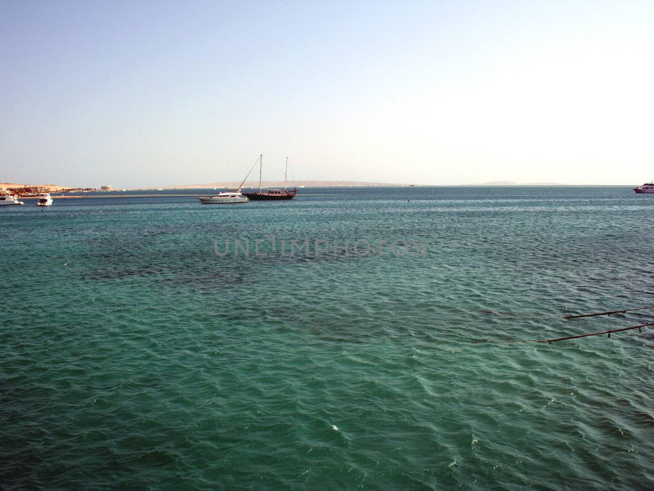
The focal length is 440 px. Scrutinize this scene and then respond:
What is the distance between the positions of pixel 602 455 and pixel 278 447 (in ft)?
23.2

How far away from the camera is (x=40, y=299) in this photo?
75.6 feet

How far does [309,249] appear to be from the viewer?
136 ft

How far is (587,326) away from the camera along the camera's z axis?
59.7 ft

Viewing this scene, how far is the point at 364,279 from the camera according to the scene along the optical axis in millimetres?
27566

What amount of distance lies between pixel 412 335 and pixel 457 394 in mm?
4737

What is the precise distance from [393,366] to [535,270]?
19.8m

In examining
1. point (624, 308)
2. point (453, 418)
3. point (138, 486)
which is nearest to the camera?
point (138, 486)

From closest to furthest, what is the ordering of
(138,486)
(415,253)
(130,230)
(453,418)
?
(138,486), (453,418), (415,253), (130,230)

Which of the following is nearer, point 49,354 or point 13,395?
point 13,395

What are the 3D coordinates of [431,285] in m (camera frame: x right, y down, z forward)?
(6.05, 2.33, 25.67)

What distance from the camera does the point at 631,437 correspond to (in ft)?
33.6

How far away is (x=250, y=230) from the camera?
62206mm

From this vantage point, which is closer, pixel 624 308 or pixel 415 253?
pixel 624 308

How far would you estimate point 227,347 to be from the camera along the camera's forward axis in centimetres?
1620

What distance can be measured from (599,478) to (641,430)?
100 inches

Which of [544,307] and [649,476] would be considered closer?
[649,476]

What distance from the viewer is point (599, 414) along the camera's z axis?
1127 centimetres

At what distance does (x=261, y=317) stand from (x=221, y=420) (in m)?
8.66

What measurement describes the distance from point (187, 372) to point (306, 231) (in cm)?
4704

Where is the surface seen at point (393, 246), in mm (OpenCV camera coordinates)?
(6494, 154, 43354)

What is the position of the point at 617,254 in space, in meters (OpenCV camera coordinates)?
(24.19, 0.74, 37.13)

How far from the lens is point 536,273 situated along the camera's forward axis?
29.1 metres
